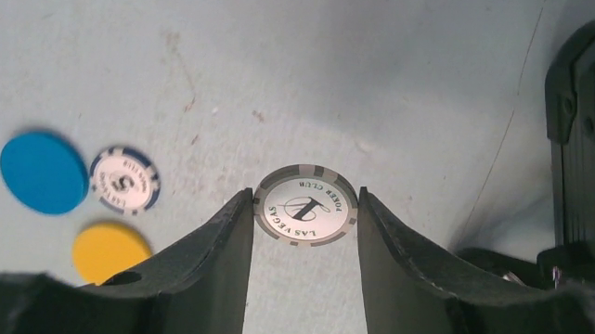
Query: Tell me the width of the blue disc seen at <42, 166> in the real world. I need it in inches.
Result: About 1.9 inches.
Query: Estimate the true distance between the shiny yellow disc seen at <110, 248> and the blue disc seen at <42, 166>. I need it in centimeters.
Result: About 6.0 centimeters.
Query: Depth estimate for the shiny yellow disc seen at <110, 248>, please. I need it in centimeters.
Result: About 23.7 centimeters.
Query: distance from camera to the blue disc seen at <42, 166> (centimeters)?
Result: About 22.3 centimeters.
